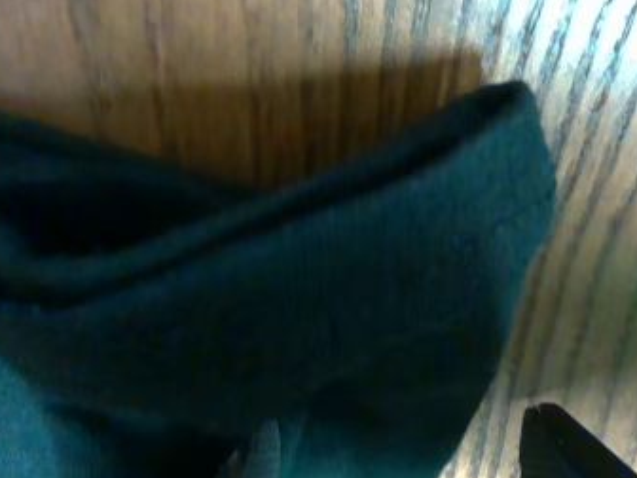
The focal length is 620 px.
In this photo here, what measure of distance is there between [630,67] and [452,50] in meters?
0.02

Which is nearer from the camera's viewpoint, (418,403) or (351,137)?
(351,137)

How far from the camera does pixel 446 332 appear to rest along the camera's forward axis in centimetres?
8.4

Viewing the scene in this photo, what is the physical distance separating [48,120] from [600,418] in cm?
10.0

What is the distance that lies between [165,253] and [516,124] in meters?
0.04

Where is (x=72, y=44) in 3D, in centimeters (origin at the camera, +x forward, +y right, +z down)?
(6.7, -2.5, -2.0)

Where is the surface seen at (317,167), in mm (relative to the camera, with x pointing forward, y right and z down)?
(76, 0, -9)

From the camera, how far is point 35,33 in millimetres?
67

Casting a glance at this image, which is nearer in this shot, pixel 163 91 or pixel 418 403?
pixel 163 91

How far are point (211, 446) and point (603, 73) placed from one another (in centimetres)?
6.6

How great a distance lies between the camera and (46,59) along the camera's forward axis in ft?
0.22

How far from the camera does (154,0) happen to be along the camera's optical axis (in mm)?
64

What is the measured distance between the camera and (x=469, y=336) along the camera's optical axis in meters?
0.09

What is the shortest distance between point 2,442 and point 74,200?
49 millimetres

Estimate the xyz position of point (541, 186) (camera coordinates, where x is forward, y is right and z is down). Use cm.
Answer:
(7.4, 2.8, -0.7)

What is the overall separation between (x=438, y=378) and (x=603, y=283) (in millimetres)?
29

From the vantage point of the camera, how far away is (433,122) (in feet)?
0.23

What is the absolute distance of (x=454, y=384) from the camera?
0.305 ft

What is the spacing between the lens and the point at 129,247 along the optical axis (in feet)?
0.25

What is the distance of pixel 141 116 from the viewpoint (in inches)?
2.83
